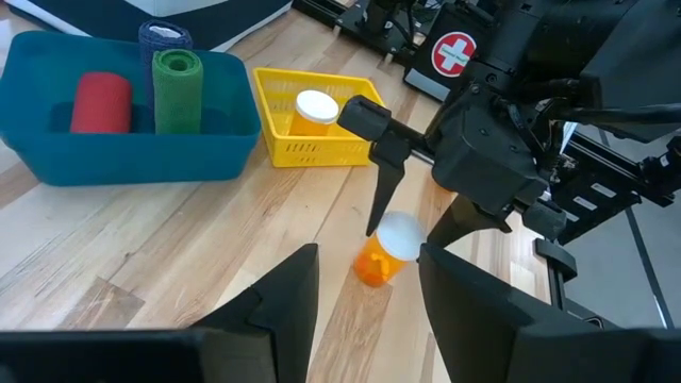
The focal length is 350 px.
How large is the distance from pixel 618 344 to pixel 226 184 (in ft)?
1.110

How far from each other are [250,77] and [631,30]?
1.342 ft

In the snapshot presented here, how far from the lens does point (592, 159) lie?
2.096ft

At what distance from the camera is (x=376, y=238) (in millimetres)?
290

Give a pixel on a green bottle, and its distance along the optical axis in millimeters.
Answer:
(177, 90), 270 millimeters

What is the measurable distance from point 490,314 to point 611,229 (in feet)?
9.173

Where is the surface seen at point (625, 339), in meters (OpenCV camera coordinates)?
(0.032, 0.016, 0.039)

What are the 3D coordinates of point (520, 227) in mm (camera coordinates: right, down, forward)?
(241, 43, 464)

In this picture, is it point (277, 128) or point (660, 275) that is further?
point (660, 275)

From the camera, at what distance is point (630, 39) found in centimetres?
14.5

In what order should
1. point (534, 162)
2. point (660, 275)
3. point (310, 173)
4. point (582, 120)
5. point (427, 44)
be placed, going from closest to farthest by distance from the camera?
point (582, 120)
point (534, 162)
point (310, 173)
point (427, 44)
point (660, 275)

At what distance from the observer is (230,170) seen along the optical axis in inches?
13.13

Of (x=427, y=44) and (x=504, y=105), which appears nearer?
(x=504, y=105)

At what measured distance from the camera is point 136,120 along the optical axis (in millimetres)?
346

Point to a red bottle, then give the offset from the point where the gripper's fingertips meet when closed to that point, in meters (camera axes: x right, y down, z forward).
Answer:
(103, 103), offset (-0.223, -0.100, 0.194)

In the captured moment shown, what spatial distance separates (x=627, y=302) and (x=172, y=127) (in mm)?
2344

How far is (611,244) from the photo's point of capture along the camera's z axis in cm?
213.4

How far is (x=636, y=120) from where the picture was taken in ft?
0.502

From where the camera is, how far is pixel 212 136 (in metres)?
0.285
